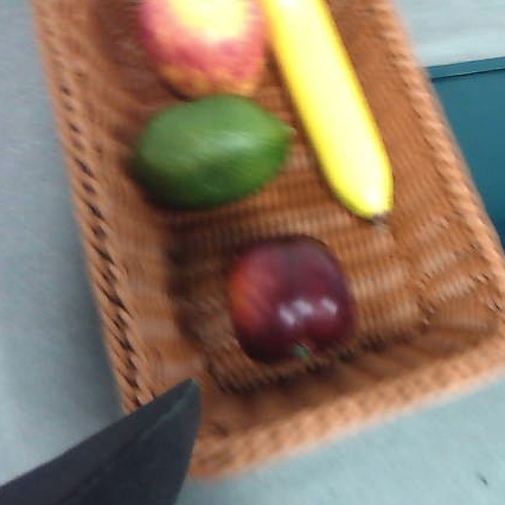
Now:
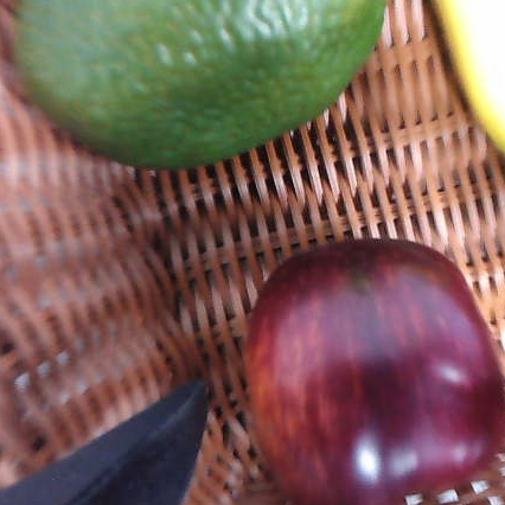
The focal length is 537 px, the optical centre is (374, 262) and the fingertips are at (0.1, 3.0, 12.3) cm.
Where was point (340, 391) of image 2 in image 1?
[275, 288]
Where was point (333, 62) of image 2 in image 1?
[266, 161]
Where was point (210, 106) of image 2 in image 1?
[215, 173]
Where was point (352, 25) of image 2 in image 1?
[274, 148]
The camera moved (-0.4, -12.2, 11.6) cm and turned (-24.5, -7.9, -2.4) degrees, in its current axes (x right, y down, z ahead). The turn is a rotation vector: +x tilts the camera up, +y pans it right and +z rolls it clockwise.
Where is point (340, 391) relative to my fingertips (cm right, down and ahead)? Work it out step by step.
Match in image 1: (275, 288)
Lens distortion: small
Corrected for the turn = (275, 288) rotated by (24.5, 7.9, 2.4) degrees = (351, 46)
Parallax in y = 46 - 391 = -345 px
Pixels from centre = 46 - 262 = -216 px
Depth = (focal length * move down - pixels from centre * move ahead) / parallax = (537 * (-12.2) - (-216) * 11.6) / (-345) = (-6551.4 - (-2505.6)) / (-345) = -4045.8 / (-345) = 11.7 cm
Right of the camera = (x - centre x) * depth / focal length = (340 - 374) * 11.7 / 537 = -0.7 cm
Down from the camera = (y - centre y) * depth / focal length = (391 - 262) * 11.7 / 537 = 2.8 cm
Offset = (right, down, depth) - fingertips = (-0.7, 2.8, 11.7) - (0.1, 3.0, 12.3) = (-0.8, -0.2, -0.6) cm
Is that point where the fingertips would close? yes
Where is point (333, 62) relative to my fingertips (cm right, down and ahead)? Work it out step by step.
Match in image 1: (266, 161)
Lens distortion: small
Corrected for the turn = (266, 161) rotated by (24.5, 7.9, 2.4) degrees = (339, -115)
Parallax in y = -115 - 62 = -177 px
Pixels from centre = -115 - 262 = -377 px
Depth = (focal length * move down - pixels from centre * move ahead) / parallax = (537 * (-12.2) - (-377) * 11.6) / (-177) = (-6551.4 - (-4373.2)) / (-177) = -2178.2 / (-177) = 12.3 cm
Right of the camera = (x - centre x) * depth / focal length = (333 - 374) * 12.3 / 537 = -0.9 cm
Down from the camera = (y - centre y) * depth / focal length = (62 - 262) * 12.3 / 537 = -4.6 cm
Offset = (right, down, depth) - fingertips = (-0.9, -4.6, 12.3) - (0.1, 3.0, 12.3) = (-1.0, -7.6, 0.0) cm
Is that point where the fingertips would close? no
